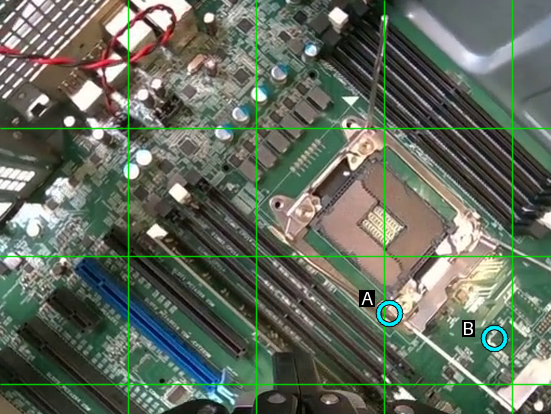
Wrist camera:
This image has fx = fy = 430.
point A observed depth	22.1 centimetres
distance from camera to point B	22.9 centimetres
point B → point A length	6.0 centimetres
